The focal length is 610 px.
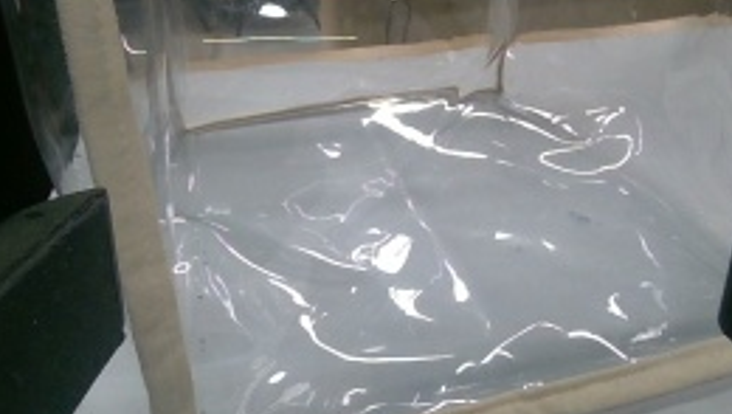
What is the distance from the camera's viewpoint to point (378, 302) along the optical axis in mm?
218

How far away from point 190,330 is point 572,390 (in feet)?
0.402

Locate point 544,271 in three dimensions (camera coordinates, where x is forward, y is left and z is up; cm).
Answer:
(23.2, -6.7, -2.4)

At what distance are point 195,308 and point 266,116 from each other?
170 mm

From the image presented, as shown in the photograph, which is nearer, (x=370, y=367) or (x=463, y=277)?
(x=370, y=367)

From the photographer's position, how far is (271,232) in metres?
0.256

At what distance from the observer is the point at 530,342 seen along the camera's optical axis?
20.3cm

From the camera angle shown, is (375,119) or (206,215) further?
(375,119)

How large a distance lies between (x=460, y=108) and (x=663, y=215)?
14.1 cm

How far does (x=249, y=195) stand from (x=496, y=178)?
0.388 ft

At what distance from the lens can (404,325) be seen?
20.8 centimetres

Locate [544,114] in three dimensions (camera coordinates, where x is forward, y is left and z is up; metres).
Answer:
(0.368, -0.107, 0.056)

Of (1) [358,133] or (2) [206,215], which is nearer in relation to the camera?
(2) [206,215]

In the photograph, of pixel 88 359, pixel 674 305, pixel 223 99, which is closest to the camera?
pixel 88 359

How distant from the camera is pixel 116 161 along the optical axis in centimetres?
12.1

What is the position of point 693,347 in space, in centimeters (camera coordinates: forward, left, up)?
(18.2, -9.7, -4.2)

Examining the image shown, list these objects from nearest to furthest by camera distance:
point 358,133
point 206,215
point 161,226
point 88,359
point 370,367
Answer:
1. point 88,359
2. point 161,226
3. point 370,367
4. point 206,215
5. point 358,133

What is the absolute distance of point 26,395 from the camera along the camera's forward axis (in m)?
0.066

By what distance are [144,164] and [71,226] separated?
4.7cm

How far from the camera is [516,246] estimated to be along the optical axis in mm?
246

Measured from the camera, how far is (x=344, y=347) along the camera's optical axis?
20.0 cm

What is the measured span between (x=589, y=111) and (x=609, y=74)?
77mm

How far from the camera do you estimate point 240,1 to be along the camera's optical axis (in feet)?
1.419
